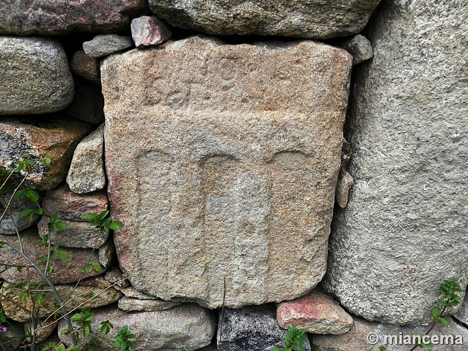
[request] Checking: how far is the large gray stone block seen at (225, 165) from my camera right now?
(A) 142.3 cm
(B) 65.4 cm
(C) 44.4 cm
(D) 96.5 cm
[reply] D
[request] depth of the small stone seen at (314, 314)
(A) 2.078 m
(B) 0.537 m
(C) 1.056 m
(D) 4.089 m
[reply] C
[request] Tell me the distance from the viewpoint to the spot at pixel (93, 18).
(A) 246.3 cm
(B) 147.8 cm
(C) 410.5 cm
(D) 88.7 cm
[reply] D
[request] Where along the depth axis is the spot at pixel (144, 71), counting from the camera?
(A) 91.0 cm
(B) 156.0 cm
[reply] A
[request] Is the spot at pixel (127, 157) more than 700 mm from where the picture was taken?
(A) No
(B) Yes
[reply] B
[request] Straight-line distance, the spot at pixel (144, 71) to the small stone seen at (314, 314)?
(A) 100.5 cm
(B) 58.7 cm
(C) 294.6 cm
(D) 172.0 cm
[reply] B
